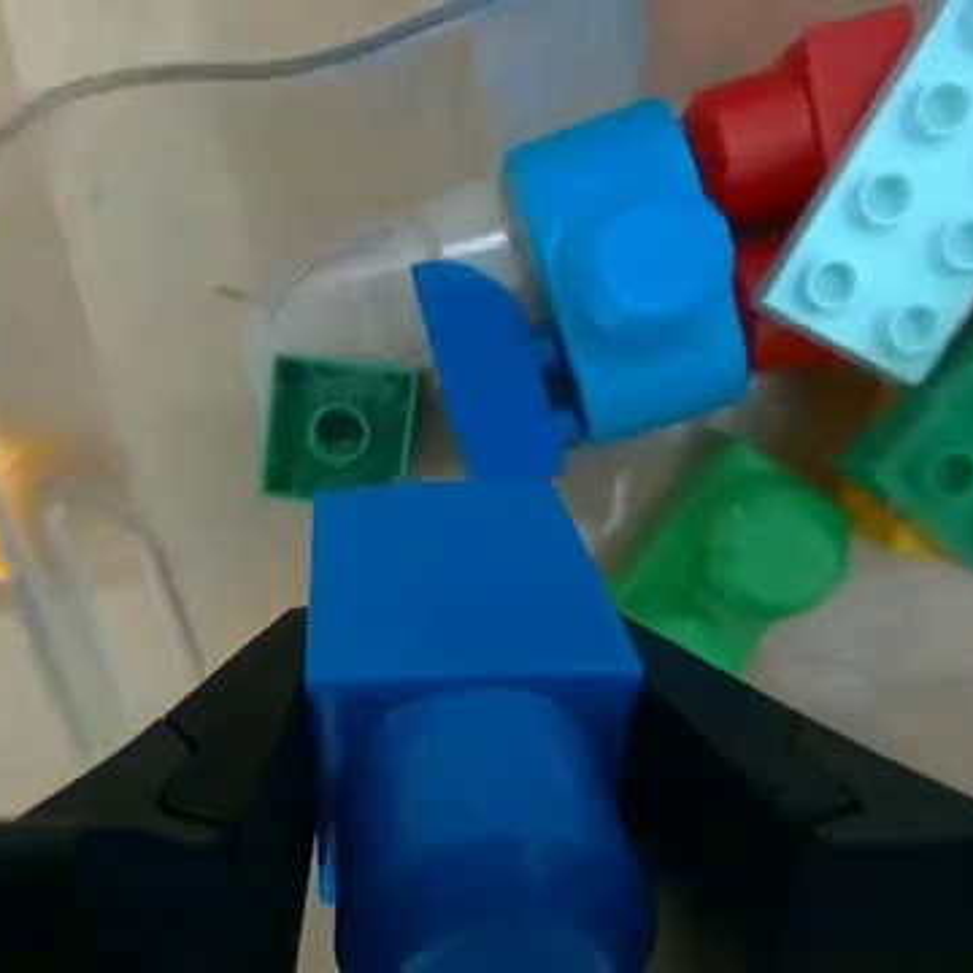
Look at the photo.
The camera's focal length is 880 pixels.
If this photo were mirrored horizontally, which would appear on the right, the blue brick located at (631,244) or the small green brick located at (341,414)? Format: JSON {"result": "the small green brick"}
Which direction, right or left as seen in the image, should the blue brick located at (631,244) be nudged to get it closer to the small green brick located at (341,414)? Format: JSON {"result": "left"}
If the photo were rotated 90 degrees clockwise, which would be further right: the blue brick located at (631,244) or the small green brick located at (341,414)? Format: JSON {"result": "the blue brick"}
